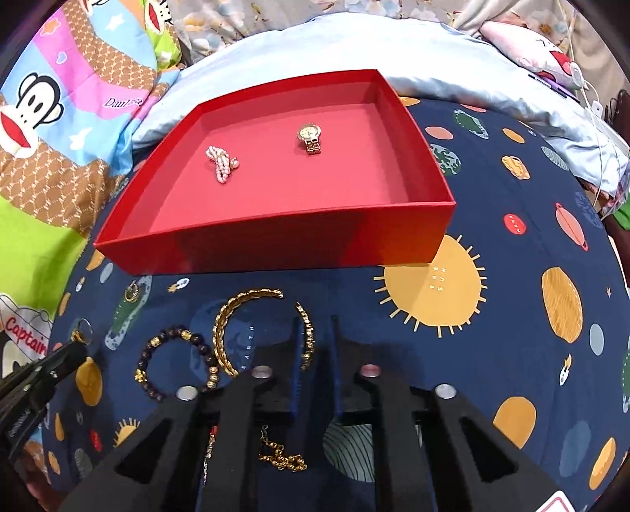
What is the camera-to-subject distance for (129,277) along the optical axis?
0.176 metres

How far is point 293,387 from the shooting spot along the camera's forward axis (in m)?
0.073

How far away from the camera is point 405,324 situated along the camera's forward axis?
0.122 metres

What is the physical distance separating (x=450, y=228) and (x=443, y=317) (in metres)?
0.063

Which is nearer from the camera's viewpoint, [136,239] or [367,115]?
[136,239]

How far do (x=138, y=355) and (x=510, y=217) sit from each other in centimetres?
30.1

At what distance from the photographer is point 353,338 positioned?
4.85 inches

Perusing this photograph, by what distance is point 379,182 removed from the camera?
17.5cm

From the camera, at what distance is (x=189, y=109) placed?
285mm

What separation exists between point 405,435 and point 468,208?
162 mm

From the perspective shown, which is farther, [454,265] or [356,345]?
[454,265]

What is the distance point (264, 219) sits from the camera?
0.107 meters

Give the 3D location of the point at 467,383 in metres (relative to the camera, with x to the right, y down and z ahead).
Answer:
(0.079, 0.062, 0.099)

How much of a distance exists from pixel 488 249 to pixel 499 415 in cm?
10.5

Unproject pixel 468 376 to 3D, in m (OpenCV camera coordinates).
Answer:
(0.080, 0.059, 0.100)

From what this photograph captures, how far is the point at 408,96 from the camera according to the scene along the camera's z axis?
0.258 meters

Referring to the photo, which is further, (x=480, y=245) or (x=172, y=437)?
(x=480, y=245)
